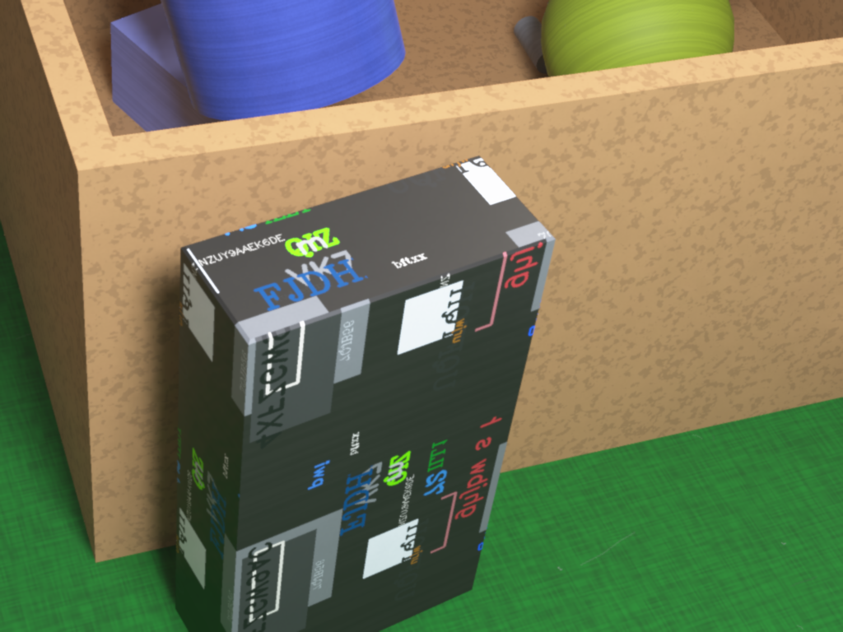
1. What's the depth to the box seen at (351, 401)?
42.7cm.
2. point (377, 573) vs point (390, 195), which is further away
Point (377, 573).
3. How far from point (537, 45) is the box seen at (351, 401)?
35.7cm.
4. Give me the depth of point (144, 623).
51.7cm.
